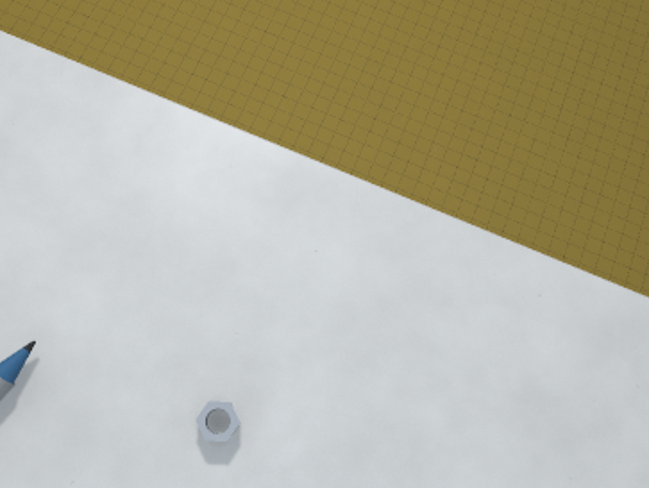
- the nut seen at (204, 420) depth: 9.2 inches.
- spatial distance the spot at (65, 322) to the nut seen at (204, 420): 3.6 inches.
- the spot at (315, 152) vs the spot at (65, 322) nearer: The spot at (65, 322).
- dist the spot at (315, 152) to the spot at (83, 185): 31.6 inches.
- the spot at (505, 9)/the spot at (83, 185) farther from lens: The spot at (505, 9).
